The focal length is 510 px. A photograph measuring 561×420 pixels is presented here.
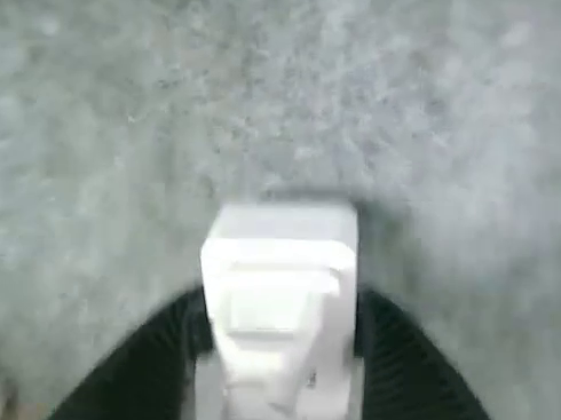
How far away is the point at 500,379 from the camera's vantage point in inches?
5.55

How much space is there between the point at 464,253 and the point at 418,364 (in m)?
0.036

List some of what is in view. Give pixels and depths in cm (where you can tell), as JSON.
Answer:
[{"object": "grey carpet", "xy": [476, 98], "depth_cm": 9.7}, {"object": "white plug", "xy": [279, 253]}]

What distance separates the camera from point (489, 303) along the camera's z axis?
127 mm

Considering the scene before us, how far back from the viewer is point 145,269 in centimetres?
14.2

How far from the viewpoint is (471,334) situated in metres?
0.134

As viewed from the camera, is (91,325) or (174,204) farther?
(91,325)

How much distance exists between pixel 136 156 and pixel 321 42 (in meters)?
0.051

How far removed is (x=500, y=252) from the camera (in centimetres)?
11.7

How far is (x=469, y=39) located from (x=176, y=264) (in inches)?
3.53

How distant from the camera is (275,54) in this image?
0.100 m

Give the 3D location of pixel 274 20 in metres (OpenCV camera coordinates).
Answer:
(-0.001, -0.035, 0.096)

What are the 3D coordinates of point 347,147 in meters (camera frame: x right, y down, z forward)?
(0.014, -0.013, 0.109)

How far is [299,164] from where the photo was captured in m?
0.113

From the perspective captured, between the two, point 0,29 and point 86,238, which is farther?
point 86,238

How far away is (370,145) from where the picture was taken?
4.23 inches

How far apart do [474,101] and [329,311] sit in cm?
5.1
